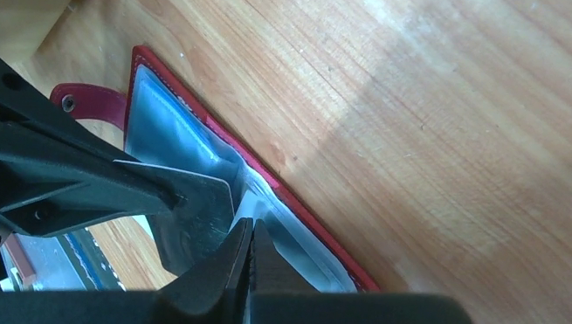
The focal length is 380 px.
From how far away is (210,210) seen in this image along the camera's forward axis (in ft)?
0.535

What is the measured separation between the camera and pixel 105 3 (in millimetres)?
193

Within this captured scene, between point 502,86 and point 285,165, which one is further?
point 285,165

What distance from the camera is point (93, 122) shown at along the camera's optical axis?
252 millimetres

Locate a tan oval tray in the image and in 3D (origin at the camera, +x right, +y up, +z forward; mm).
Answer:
(31, 5), at (-134, 82, 192)

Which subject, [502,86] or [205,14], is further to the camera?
[205,14]

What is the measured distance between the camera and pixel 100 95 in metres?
0.202

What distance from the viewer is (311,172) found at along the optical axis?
0.132 meters

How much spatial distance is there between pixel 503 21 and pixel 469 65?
0.011 meters

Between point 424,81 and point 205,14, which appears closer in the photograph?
point 424,81

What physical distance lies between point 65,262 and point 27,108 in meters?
0.393

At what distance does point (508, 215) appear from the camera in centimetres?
9.3

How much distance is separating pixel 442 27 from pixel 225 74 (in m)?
0.082

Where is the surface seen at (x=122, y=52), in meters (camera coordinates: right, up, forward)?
(-0.087, 0.058, 0.197)

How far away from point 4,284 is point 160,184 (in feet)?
3.562

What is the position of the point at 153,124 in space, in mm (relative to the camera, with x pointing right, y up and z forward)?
(-65, 18, 181)

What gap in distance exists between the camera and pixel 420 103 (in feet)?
0.326

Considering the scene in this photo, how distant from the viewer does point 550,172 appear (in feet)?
0.277
